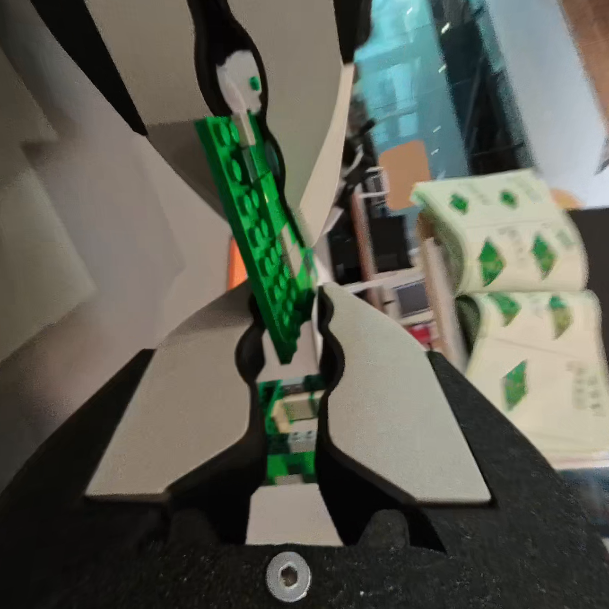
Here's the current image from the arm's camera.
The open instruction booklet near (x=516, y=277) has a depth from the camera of 46.8 cm.
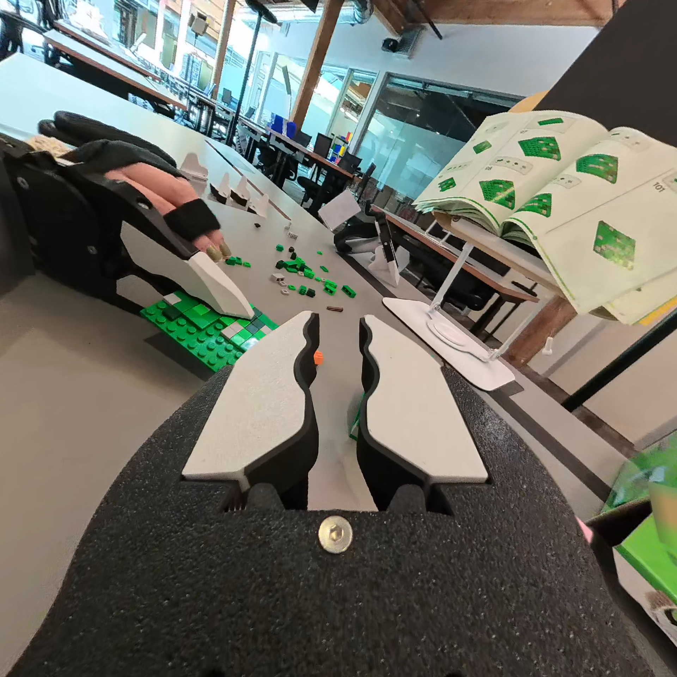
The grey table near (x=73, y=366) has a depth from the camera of 16.2 cm.
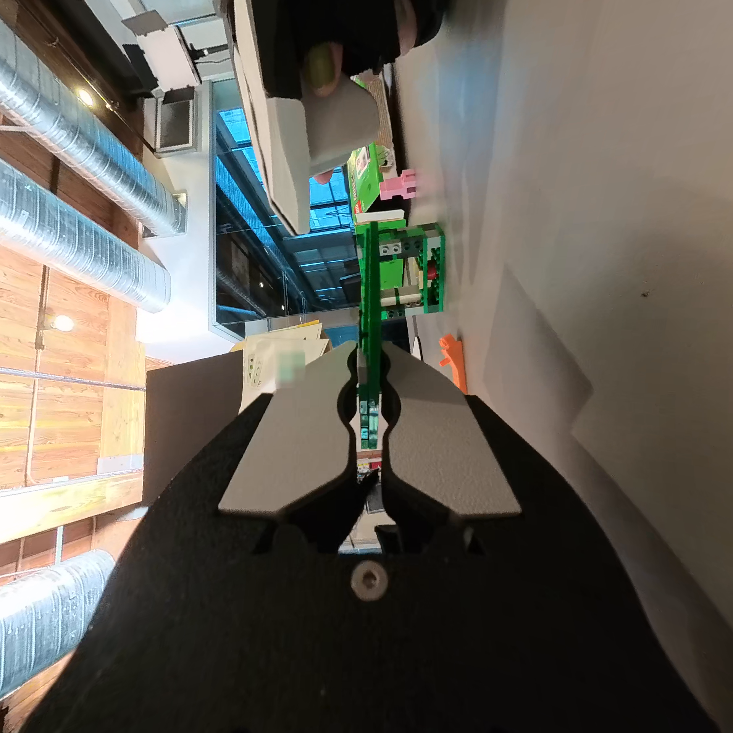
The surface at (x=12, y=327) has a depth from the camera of 224.4 cm.
